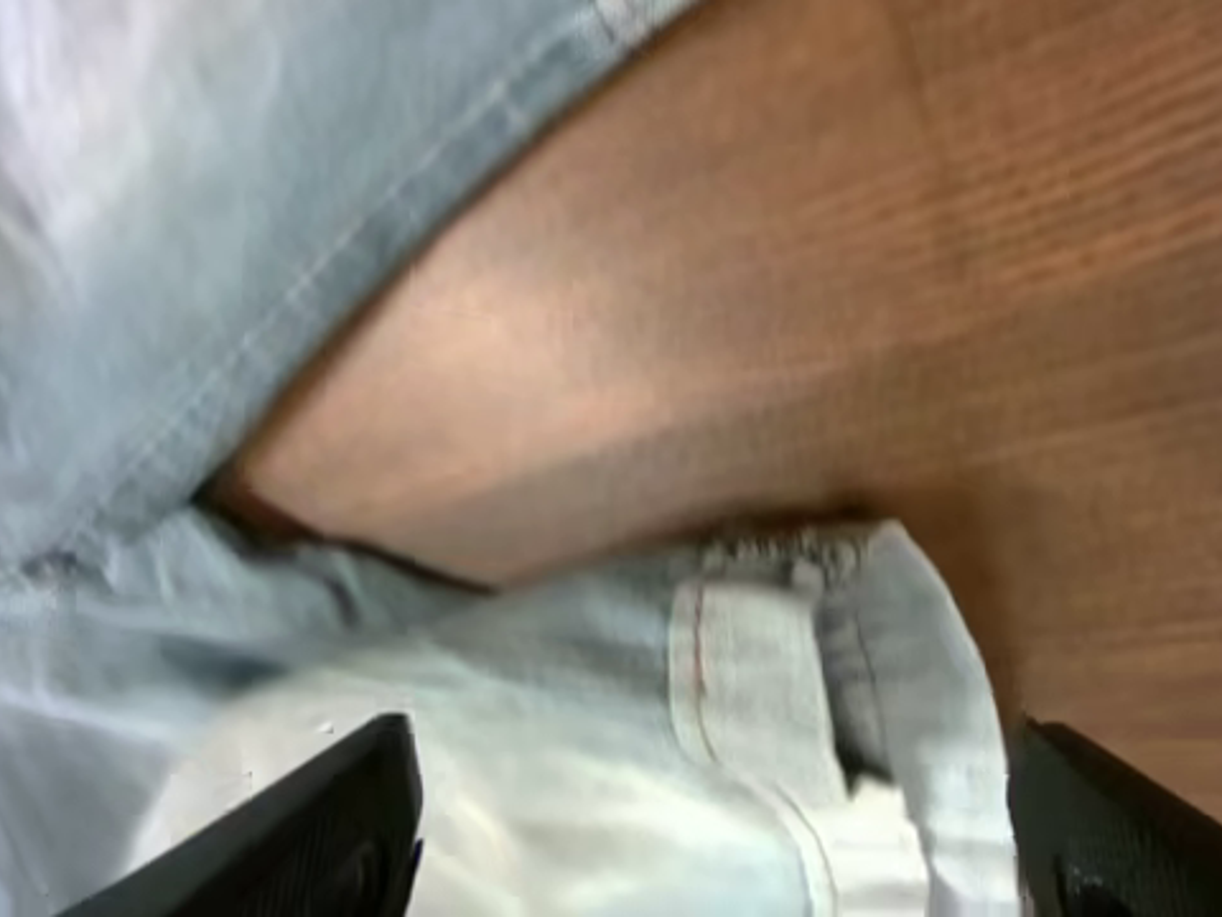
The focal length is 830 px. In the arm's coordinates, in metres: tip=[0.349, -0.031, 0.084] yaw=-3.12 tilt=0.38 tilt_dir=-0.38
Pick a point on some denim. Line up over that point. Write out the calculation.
Denim: pixel (703, 711)
Where the gripper would land: (887, 500)
Error right in the image ≈ -0.032 m
Error up in the image ≈ -0.042 m
Image right, in the arm's axes = (cos(yaw), sin(yaw)) = (cos(-3.12), sin(-3.12)) = (-1.000, -0.022)
Image up, in the arm's axes = (-sin(yaw), cos(yaw)) = (0.022, -1.000)
Move = error right * image right + error up * image up = -0.032 * (-1.000, -0.022) + (-0.042) * (0.022, -1.000) = (0.031, 0.043) m
New position = tip + move = (0.349, -0.031) + (0.031, 0.043) = (0.380, 0.012) m
Length of the move = sqrt(0.031^2 + 0.043^2) = 0.053 m
Lined up to begin with (within 0.02 m)? 0.053 >= 0.02, so no
